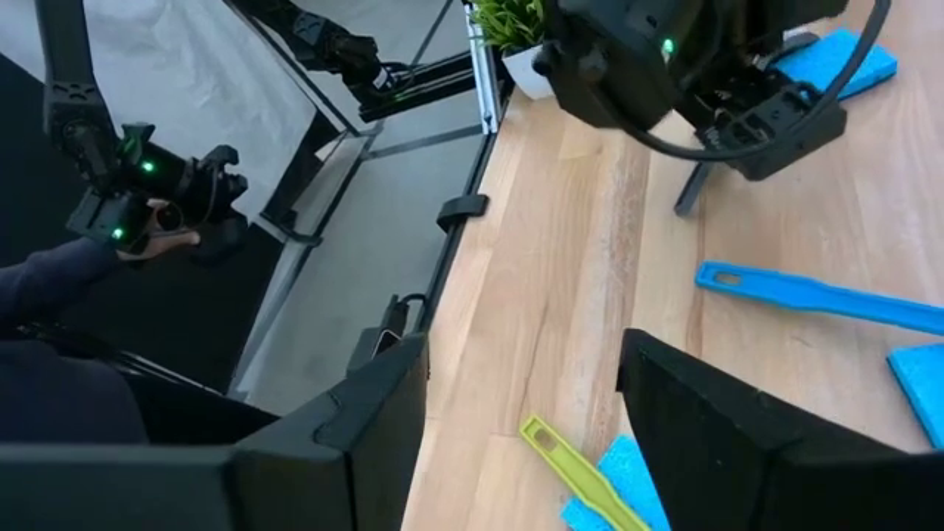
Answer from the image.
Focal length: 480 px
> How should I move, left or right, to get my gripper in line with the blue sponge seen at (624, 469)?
Right for the blue sponge seen at (624, 469).
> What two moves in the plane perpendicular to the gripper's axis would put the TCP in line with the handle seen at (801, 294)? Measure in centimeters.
The in-plane displacement from the gripper axis to the handle seen at (801, 294) amounts to 18.4 cm to the right and 5.7 cm down.
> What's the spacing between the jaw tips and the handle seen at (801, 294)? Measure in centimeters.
About 25.2 cm from the handle seen at (801, 294).
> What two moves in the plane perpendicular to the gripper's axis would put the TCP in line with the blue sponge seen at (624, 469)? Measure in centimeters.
Shift 7.7 cm to the right and 15.2 cm down.
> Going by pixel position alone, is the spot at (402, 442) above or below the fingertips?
In the picture, the spot at (402, 442) is below the fingertips.
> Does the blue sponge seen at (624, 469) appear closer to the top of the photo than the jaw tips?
No.
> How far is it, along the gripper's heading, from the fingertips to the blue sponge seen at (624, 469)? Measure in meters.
Close to 0.123 m.
